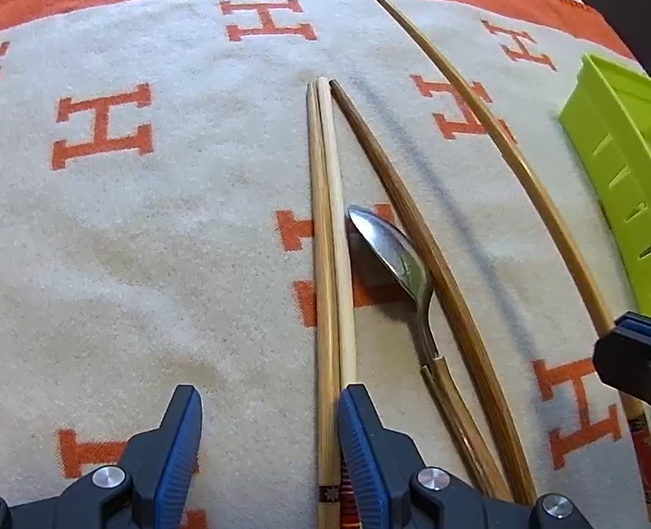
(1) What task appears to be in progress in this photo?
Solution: A robot or hand-held gripper appears to be picking up or sorting utensils laid on a cloth.
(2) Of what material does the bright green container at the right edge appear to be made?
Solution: It appears to be plastic.
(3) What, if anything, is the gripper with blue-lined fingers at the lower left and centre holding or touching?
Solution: One of its fingers appears to be at or against the light-coloured sticks near the centre, but nothing is clearly gripped between its fingers.
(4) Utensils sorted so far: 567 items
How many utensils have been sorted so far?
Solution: 567 items
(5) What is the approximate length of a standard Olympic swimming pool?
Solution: 50 metres
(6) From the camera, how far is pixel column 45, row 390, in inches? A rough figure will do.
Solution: 5
